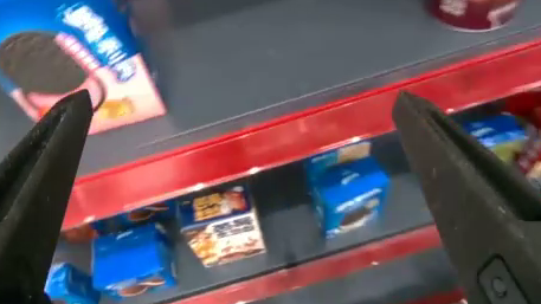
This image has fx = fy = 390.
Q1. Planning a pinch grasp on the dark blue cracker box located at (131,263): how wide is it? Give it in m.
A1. approximately 0.124 meters

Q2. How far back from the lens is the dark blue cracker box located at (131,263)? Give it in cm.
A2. approximately 58.9 centimeters

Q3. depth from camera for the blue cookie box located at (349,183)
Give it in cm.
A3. approximately 55.1 centimeters

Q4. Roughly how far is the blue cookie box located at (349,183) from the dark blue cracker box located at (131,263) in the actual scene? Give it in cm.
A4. approximately 34.6 centimeters

